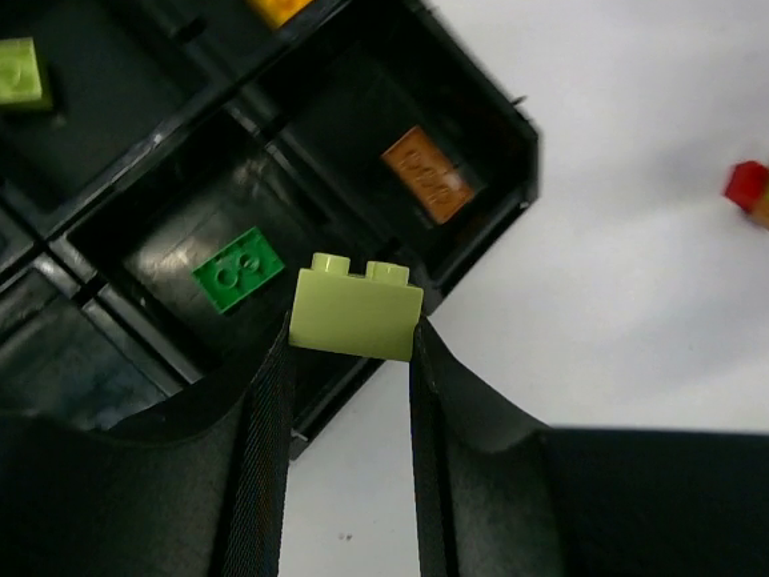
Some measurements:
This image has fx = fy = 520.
**If the green lego @ [247, 263] had been mistakenly moved to exactly where the yellow-green lego @ [365, 316] is, which way would it need to go back in the image, left or right?
a) right
b) left**
b

**Supposing the image were spun a quarter turn four times, would the green lego @ [247, 263] lie to the right or left of the yellow-green lego @ [365, 316]?
a) right
b) left**
b

